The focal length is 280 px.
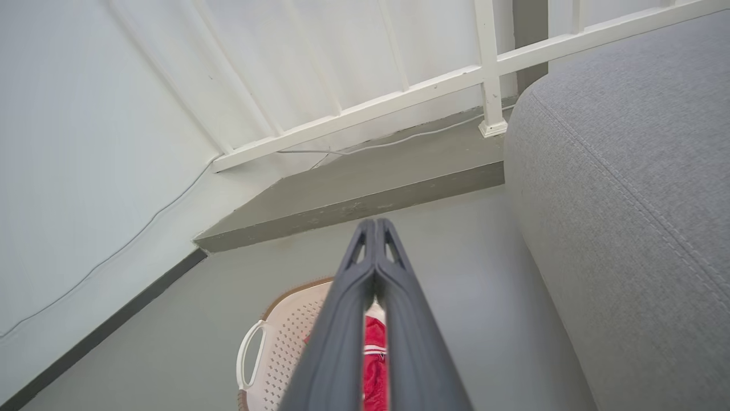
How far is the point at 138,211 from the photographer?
0.81 metres

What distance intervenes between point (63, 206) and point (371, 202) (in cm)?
82.0

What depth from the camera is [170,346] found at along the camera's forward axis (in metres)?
0.71

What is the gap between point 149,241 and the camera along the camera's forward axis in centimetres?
85.0

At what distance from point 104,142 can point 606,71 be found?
104.7cm

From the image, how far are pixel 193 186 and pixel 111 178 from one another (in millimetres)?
204

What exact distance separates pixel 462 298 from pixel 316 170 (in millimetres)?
671

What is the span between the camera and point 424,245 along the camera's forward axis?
0.65 metres

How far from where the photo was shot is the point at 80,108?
65.9 cm

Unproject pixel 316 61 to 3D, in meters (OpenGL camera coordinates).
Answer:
(-0.120, 0.352, -0.681)

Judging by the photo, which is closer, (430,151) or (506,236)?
(506,236)

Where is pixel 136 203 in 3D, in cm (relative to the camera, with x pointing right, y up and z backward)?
(-67.2, 0.3, -79.9)

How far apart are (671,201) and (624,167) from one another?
0.157ft

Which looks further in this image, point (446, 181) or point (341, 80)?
point (341, 80)

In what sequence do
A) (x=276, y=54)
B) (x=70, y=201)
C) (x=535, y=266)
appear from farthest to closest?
1. (x=276, y=54)
2. (x=70, y=201)
3. (x=535, y=266)

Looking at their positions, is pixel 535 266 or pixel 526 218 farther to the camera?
pixel 535 266

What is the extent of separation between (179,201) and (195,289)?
0.28 m

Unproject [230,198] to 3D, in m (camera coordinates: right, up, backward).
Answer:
(-0.468, 0.021, -0.966)

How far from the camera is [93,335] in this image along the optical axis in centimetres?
82.5

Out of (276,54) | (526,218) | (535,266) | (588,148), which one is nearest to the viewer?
(588,148)

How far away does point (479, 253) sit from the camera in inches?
22.66

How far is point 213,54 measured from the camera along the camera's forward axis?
2.601 feet

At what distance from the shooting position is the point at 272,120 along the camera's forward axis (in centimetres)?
78.7
